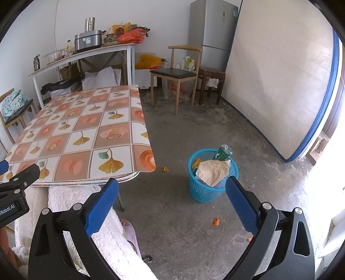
Q: What's the distance from my viewpoint to the yellow scrap at x=196, y=162? Tell me briefly.
A: I'd say 0.671 metres.
Q: How long would a straight line from point x=61, y=109 to the green can at x=224, y=152 be? Tell me briefly.
A: Somewhere around 0.812 metres.
Q: What distance separates the blue plastic waste basket at x=212, y=191 from the camera? Tell me briefly.
A: About 0.511 metres from the camera.
Q: What's the depth of the green can at x=224, y=152 in this frame? Tell me briefly.
A: It's 0.602 metres away.
